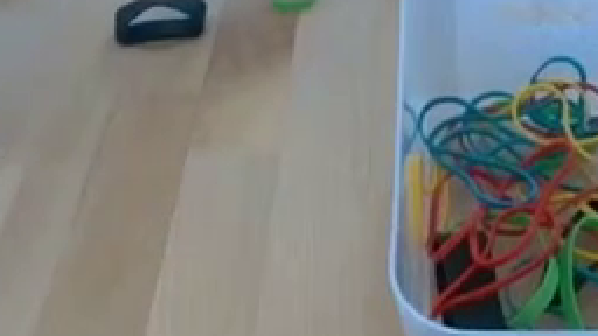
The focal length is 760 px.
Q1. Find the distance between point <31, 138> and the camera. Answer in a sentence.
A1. In this image, the depth of point <31, 138> is roughly 42.3 cm.

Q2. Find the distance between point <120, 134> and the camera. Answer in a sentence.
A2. In this image, the depth of point <120, 134> is roughly 41.7 cm.

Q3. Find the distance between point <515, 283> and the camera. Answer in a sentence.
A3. In this image, the depth of point <515, 283> is roughly 29.7 cm.

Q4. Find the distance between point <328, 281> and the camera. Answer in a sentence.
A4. In this image, the depth of point <328, 281> is roughly 33.2 cm.

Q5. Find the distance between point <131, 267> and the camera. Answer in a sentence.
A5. In this image, the depth of point <131, 267> is roughly 35.2 cm.

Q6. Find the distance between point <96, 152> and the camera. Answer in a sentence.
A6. In this image, the depth of point <96, 152> is roughly 41.0 cm.

